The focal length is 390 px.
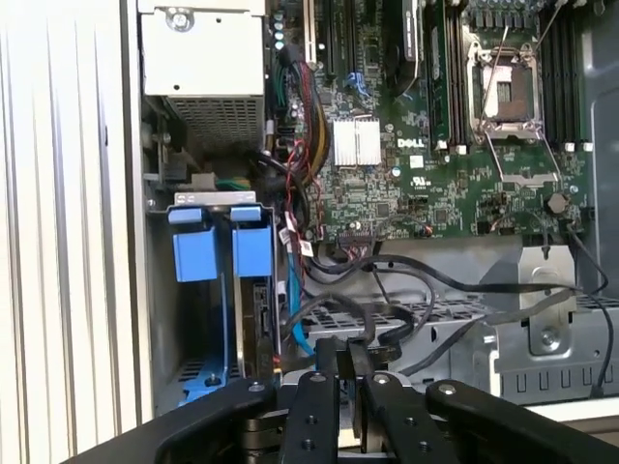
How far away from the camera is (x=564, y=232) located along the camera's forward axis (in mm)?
388

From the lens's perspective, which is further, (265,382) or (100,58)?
(100,58)

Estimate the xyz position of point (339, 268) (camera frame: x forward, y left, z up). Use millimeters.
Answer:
(351, -28, -28)

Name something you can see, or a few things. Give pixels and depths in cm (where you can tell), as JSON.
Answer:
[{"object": "disk", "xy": [260, 324], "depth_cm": 21.8}, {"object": "black wire", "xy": [397, 333]}]

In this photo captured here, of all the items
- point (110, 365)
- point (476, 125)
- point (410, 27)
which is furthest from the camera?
point (476, 125)

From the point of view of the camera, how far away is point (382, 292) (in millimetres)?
368

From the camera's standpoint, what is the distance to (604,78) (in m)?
0.38

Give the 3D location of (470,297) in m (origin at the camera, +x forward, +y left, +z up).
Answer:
(0.372, -0.158, -0.059)

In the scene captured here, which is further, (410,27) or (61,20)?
(61,20)

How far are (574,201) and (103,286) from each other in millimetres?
470

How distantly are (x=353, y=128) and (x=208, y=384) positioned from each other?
249mm

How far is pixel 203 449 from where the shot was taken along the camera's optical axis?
9.1cm

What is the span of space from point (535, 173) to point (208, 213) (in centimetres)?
33.8

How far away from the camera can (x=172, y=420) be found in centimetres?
9.0

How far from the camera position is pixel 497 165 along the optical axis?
14.04 inches

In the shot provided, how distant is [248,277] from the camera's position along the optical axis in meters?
0.22

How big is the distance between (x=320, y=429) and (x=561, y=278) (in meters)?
0.29

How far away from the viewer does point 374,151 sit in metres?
0.36
